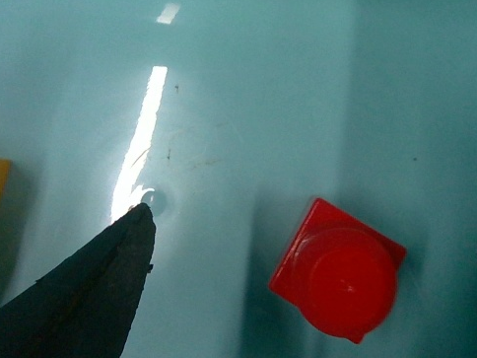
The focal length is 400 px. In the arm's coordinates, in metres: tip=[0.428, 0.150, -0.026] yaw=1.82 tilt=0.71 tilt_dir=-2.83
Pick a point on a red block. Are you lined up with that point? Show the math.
Red block: at (337, 283)
Going straight down, the gripper lands at: (310, 217)
Error right in the image ≈ 0.006 m
Error up in the image ≈ -0.015 m
Image right, in the arm's axes = (cos(yaw), sin(yaw)) = (cos(1.82), sin(1.82)) = (-0.247, 0.969)
Image up, in the arm's axes = (-sin(yaw), cos(yaw)) = (-0.969, -0.247)
Move = error right · image right + error up · image up = 0.006 · (-0.247, 0.969) + (-0.015) · (-0.969, -0.247) = (0.013, 0.010) m
New position = tip + move = (0.428, 0.150) + (0.013, 0.010) = (0.441, 0.160) m
Distance to move = √(0.013² + 0.010²) = 0.016 m
Lined up (within 0.02 m)? 0.016 < 0.02, so yes
